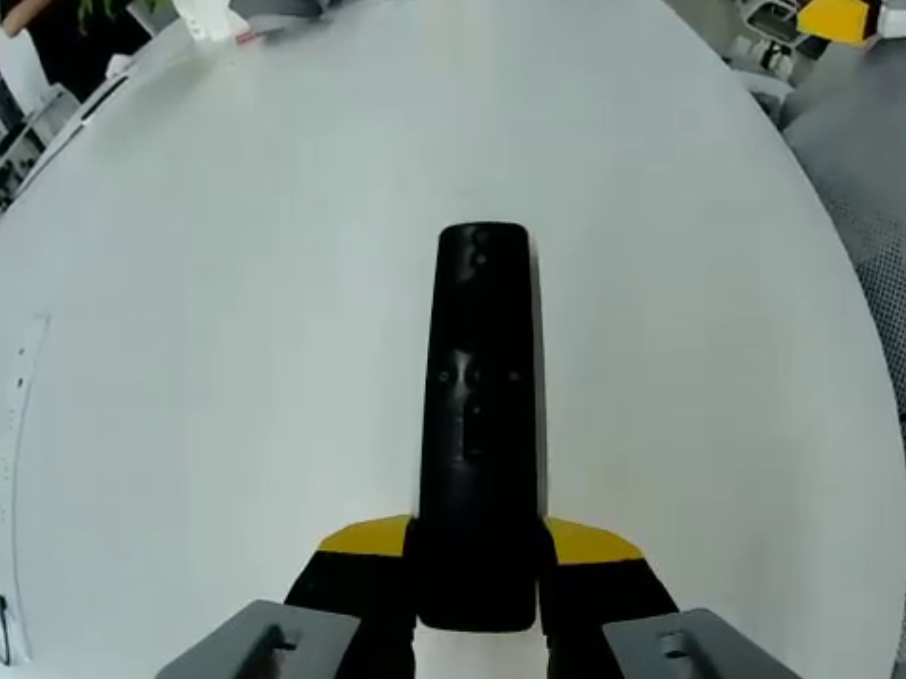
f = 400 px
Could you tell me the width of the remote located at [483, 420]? 3.4 centimeters
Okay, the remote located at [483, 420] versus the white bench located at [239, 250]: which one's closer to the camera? The remote
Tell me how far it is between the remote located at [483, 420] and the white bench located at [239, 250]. 15.8 centimeters
